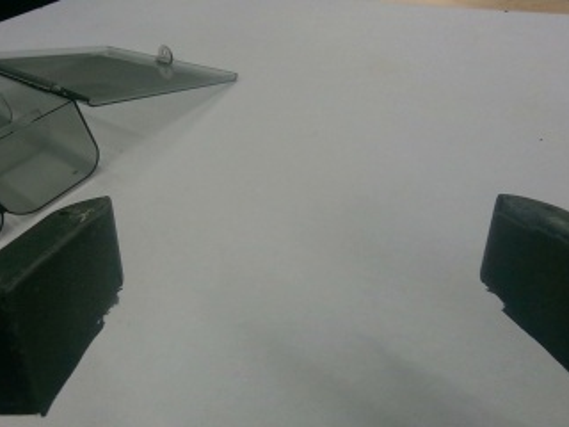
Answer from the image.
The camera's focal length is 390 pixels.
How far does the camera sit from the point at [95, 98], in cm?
Estimated at 21.1cm.
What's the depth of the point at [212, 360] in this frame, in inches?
I'd say 5.3in.
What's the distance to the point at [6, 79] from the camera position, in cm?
Somewhere near 24.9cm.
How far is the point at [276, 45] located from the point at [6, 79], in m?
Roughly 0.211m.
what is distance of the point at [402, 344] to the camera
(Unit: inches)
Depth: 5.2in.
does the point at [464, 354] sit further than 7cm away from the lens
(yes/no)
Yes
